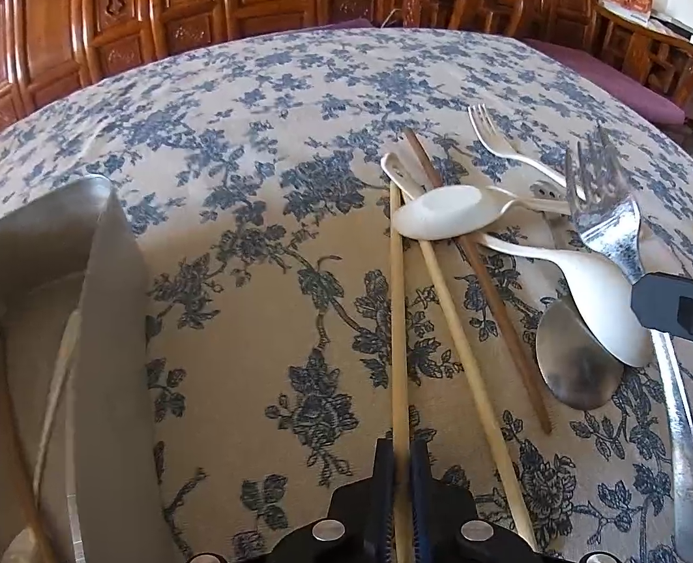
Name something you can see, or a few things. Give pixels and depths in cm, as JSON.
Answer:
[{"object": "metal spoon", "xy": [575, 365], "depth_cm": 13.9}, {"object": "pale bamboo chopstick", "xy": [399, 326], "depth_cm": 16.0}, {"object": "blue-flowered tablecloth", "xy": [247, 273], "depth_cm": 18.6}, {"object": "metal tray", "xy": [122, 299], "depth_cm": 14.2}, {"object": "darker brown chopstick", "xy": [501, 326], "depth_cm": 15.9}, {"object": "white plastic spoon", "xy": [444, 209], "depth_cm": 18.5}]

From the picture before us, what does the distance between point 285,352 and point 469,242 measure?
101 mm

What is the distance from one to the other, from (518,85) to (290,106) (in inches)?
10.15

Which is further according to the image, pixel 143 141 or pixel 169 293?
pixel 143 141

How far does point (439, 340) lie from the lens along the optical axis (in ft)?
0.517

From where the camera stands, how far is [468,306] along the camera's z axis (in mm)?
169

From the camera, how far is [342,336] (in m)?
0.159

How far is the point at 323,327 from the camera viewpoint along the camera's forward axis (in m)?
0.162

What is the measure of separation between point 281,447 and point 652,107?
3.835 feet

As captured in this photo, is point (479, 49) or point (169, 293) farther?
point (479, 49)

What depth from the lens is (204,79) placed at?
1.324 feet

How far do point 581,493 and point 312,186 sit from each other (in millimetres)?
205

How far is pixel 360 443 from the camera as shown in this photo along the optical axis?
130mm

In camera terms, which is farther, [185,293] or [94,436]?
[185,293]

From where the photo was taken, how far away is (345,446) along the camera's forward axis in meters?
0.129

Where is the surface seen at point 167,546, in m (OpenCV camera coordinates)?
(-0.062, 0.081, 0.101)

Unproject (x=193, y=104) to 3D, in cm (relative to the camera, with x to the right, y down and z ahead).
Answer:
(-15.2, -17.8, 34.8)

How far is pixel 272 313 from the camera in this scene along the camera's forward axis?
16.8cm
